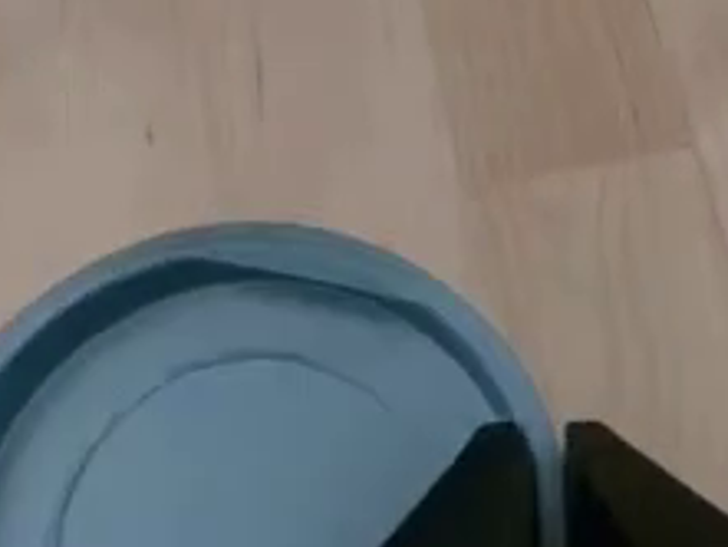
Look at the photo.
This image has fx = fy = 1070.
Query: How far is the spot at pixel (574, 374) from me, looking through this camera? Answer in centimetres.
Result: about 19.2 centimetres
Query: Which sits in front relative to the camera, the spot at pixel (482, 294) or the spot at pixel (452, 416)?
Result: the spot at pixel (452, 416)
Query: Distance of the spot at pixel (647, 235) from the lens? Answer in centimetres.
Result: about 20.0 centimetres
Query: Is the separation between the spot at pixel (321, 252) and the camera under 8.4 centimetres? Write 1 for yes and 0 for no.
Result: 0
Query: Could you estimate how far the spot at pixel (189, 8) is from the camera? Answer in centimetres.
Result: about 23.3 centimetres
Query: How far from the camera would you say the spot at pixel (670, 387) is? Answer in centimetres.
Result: about 18.8 centimetres
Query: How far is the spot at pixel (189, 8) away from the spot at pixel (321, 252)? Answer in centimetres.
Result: about 13.6 centimetres
